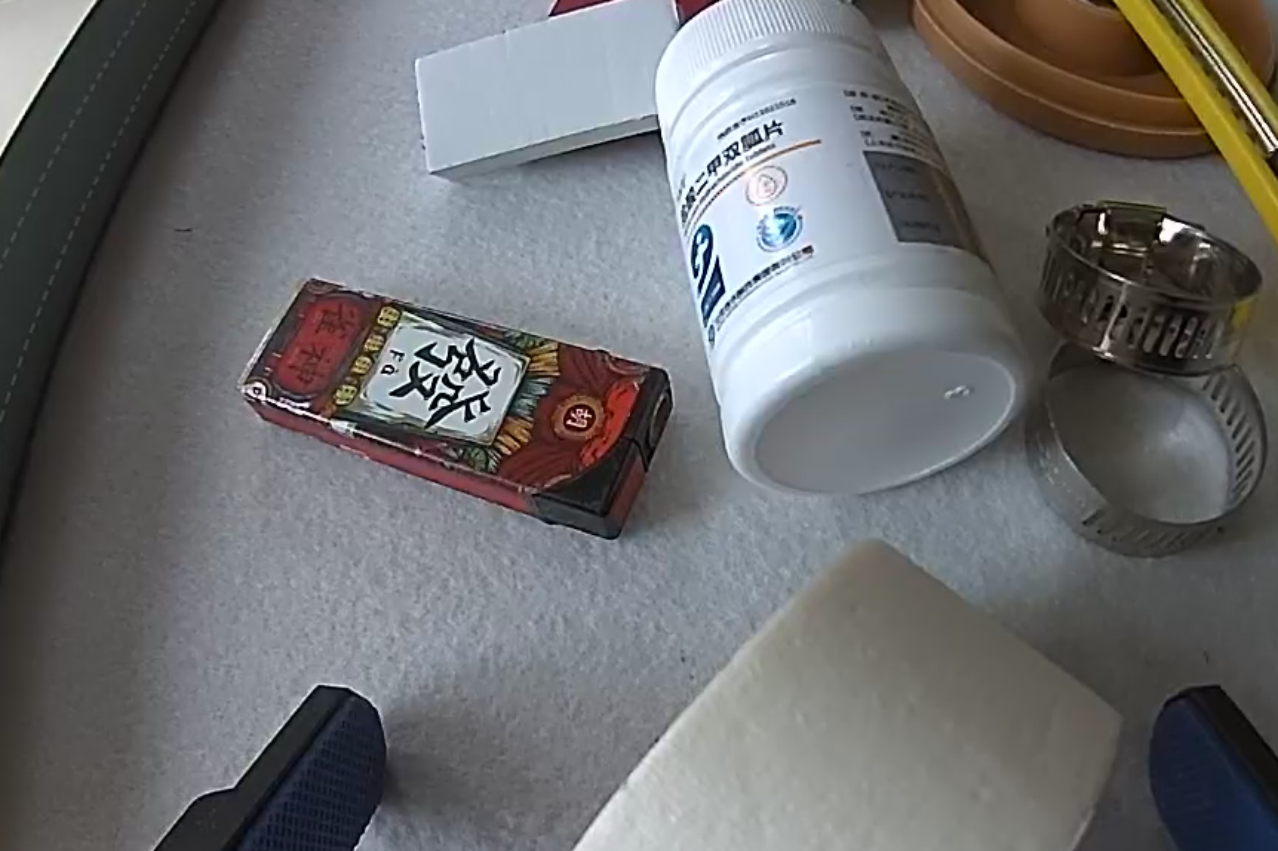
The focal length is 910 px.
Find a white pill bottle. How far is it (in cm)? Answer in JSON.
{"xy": [833, 258], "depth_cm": 9.9}
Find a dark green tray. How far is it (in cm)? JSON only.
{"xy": [33, 318], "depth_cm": 13.0}
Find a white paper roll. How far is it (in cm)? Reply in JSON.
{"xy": [833, 836], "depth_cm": 7.0}
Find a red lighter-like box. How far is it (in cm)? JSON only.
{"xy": [455, 399], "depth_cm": 12.3}
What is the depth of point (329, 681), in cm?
11.3
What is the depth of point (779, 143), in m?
0.11
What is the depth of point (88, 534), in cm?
12.2
